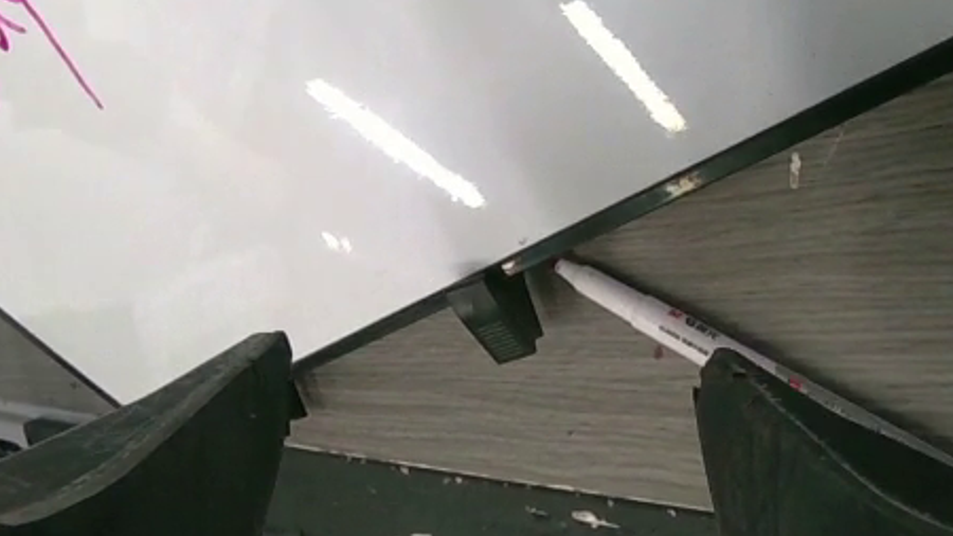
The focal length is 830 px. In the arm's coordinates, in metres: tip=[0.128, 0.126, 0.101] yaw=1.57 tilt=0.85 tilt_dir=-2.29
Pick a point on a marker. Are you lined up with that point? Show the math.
Marker: pixel (678, 329)
Spot straight below the gripper: (723, 243)
Offset right in the image ≈ -0.009 m
Offset up in the image ≈ -0.025 m
Image right, in the arm's axes = (cos(yaw), sin(yaw)) = (cos(1.57), sin(1.57)) = (0.001, 1.000)
Image up, in the arm's axes = (-sin(yaw), cos(yaw)) = (-1.000, 0.001)
Move = offset right · image right + offset up · image up = -0.009 · (0.001, 1.000) + (-0.025) · (-1.000, 0.001) = (0.025, -0.009) m
Target = tip + move = (0.128, 0.126) + (0.025, -0.009) = (0.153, 0.117) m
Length of the move = √(0.025² + (-0.009)²) = 0.027 m
Lined up (within 0.02 m)? 0.027 ≥ 0.02, so no
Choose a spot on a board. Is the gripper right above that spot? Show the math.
Board: pixel (212, 51)
Spot straight below the gripper: (723, 243)
Offset right in the image ≈ -0.106 m
Offset up in the image ≈ 0.046 m
Image right, in the arm's axes = (cos(yaw), sin(yaw)) = (cos(1.57), sin(1.57)) = (0.001, 1.000)
Image up, in the arm's axes = (-sin(yaw), cos(yaw)) = (-1.000, 0.001)
Move = offset right · image right + offset up · image up = -0.106 · (0.001, 1.000) + 0.046 · (-1.000, 0.001) = (-0.046, -0.106) m
Target = tip + move = (0.128, 0.126) + (-0.046, -0.106) = (0.082, 0.020) m
Length of the move = √((-0.046)² + (-0.106)²) = 0.116 m
Lined up (within 0.02 m)? 0.116 ≥ 0.02, so no
